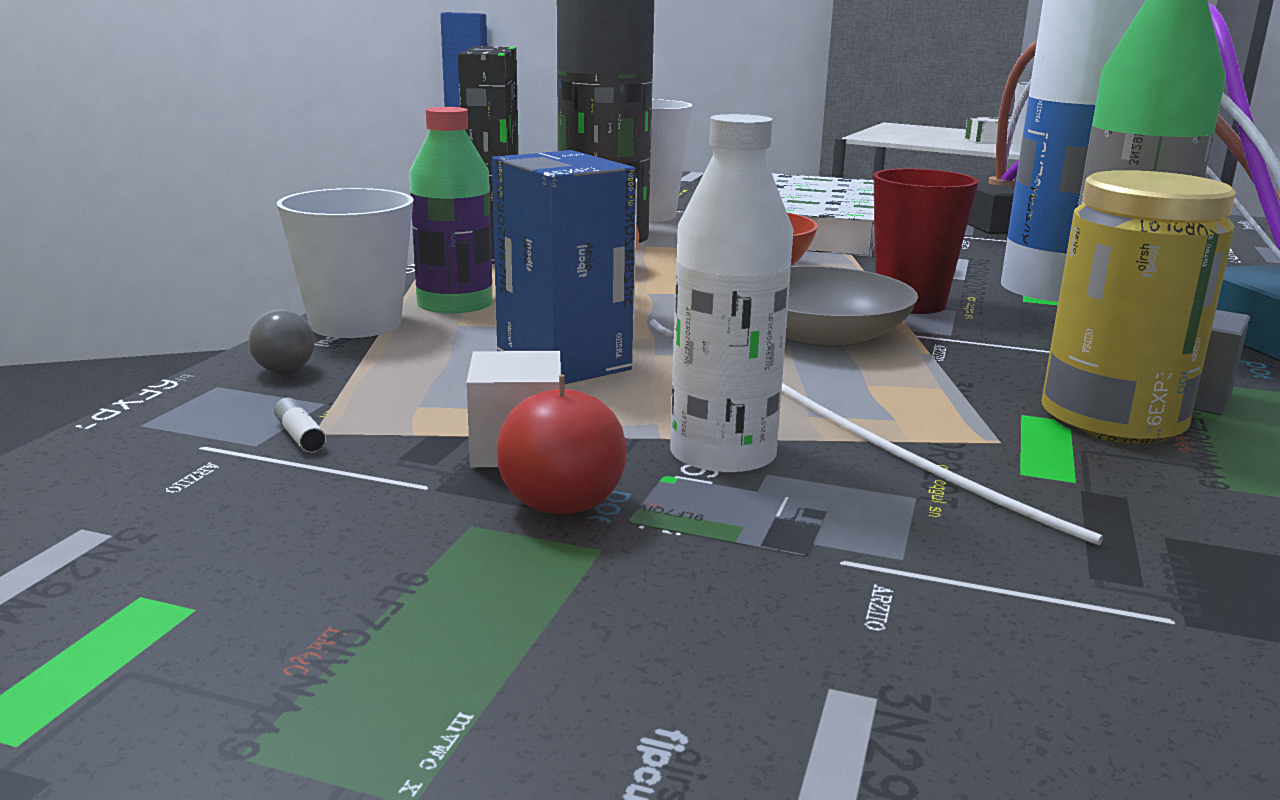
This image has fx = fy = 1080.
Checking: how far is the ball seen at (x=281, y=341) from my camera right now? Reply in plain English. About 66.6 cm from the camera.
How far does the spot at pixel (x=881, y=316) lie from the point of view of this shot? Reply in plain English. Estimated at 72.3 cm.
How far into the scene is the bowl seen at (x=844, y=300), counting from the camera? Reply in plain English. 82.2 cm or so.
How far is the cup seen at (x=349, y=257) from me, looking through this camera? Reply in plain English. The cup seen at (x=349, y=257) sits about 72.4 cm away.
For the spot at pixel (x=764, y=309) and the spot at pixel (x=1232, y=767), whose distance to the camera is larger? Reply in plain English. Farther: the spot at pixel (x=764, y=309)
